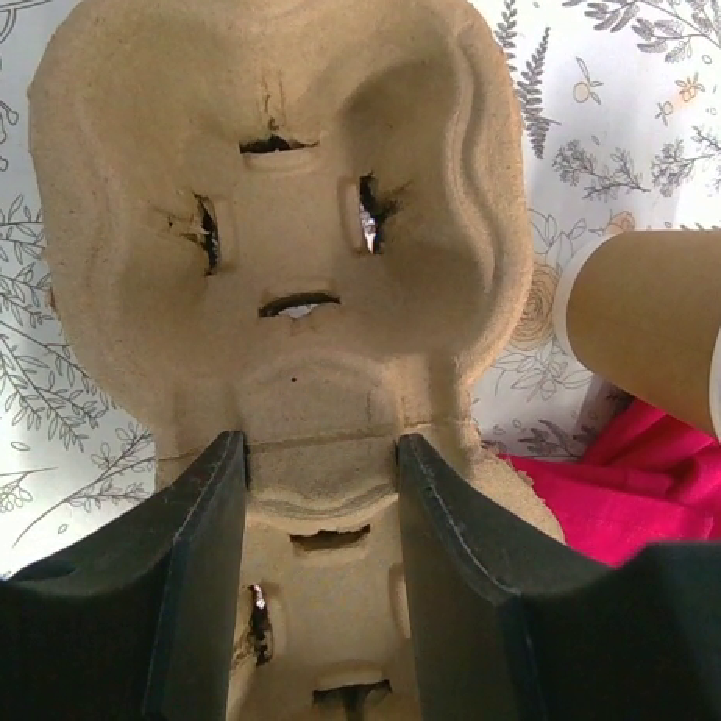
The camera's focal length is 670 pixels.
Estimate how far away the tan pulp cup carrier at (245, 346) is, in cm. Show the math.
Actual span: about 9.5 cm
Opposite edges: (82, 362), (515, 321)
Span in pixels = sqrt((515 - 82)^2 + (362 - 321)^2) = 435 px
Distance from the camera = focal length * actual span / span in pixels = 670 * 9.5 / 435 = 14.6 cm
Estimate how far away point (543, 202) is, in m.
0.282
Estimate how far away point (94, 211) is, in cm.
14.5
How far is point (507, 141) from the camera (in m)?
0.145
